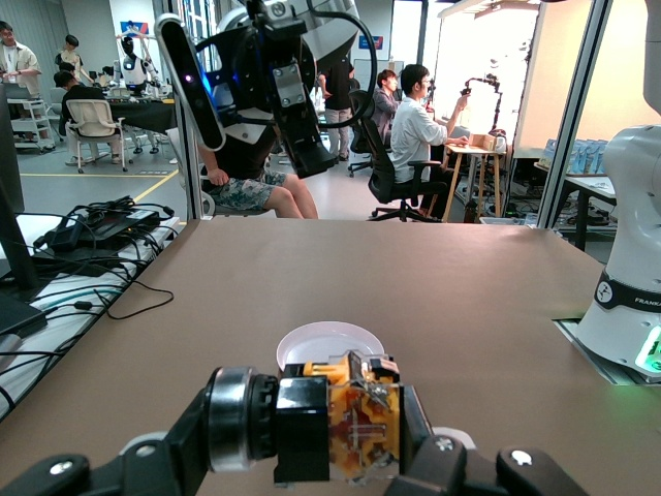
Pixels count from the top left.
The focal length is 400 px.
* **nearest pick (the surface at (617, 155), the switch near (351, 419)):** the switch near (351, 419)
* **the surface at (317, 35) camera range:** 35.7 centimeters
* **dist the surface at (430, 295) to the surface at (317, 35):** 68.2 centimeters
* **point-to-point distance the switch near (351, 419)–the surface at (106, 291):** 92.2 centimeters
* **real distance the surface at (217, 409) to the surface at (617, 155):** 74.9 centimeters
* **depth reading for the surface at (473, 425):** 57.6 centimeters
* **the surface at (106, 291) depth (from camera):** 89.3 centimeters
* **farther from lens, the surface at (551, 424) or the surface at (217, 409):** the surface at (551, 424)
